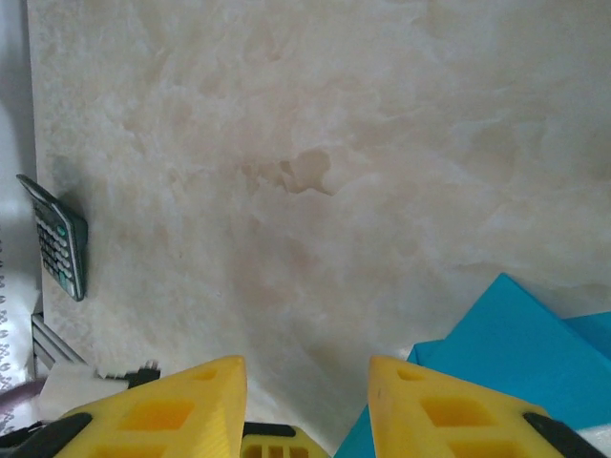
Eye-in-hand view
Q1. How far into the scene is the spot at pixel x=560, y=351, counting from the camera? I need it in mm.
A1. 141 mm

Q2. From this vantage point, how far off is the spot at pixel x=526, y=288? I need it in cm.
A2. 16 cm

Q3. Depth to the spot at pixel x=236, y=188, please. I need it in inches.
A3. 11 in

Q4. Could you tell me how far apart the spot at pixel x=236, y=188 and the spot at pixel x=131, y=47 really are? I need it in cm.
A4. 20 cm

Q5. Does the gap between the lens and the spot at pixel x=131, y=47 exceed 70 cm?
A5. no

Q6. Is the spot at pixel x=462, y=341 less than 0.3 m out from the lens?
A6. yes

